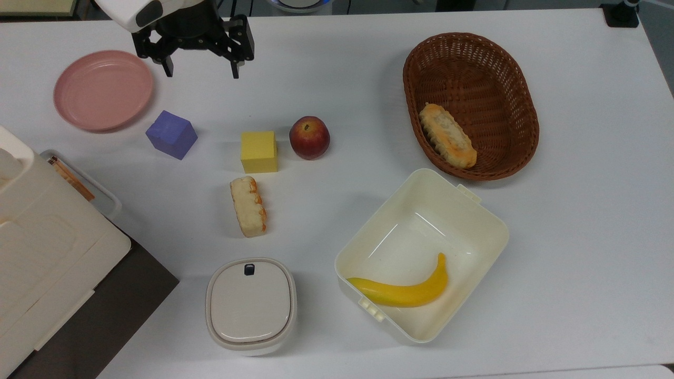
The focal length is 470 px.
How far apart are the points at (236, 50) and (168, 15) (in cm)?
12.3
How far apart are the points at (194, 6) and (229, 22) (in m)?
0.07
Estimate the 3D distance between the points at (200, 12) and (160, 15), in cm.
4.5
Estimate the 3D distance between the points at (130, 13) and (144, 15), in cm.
1.6
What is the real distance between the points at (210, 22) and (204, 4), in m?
0.03
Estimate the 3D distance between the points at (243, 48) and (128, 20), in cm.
16.8
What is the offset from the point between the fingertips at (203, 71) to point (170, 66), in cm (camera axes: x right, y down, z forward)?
-4.2, -0.5, -1.4
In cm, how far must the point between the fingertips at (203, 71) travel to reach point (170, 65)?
4.5
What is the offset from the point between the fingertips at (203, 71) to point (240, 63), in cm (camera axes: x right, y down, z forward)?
5.8, -0.7, -2.1
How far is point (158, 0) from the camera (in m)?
0.48
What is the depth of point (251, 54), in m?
0.63
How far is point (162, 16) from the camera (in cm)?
52.9
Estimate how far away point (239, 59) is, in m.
0.64
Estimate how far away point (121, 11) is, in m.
0.47
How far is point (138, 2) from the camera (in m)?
0.47
